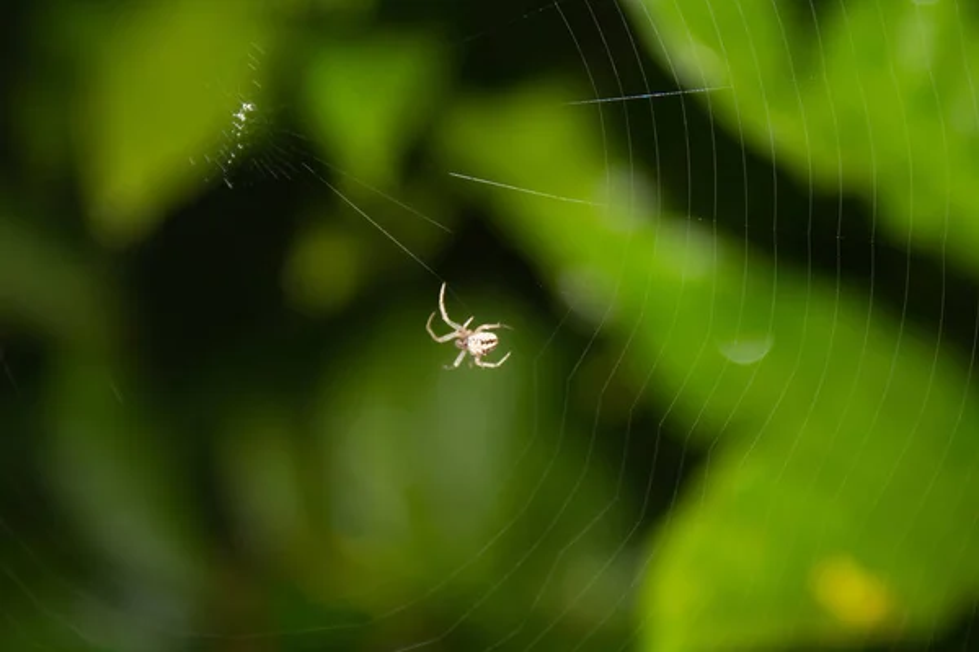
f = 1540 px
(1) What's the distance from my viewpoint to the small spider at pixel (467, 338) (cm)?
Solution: 20.0 cm
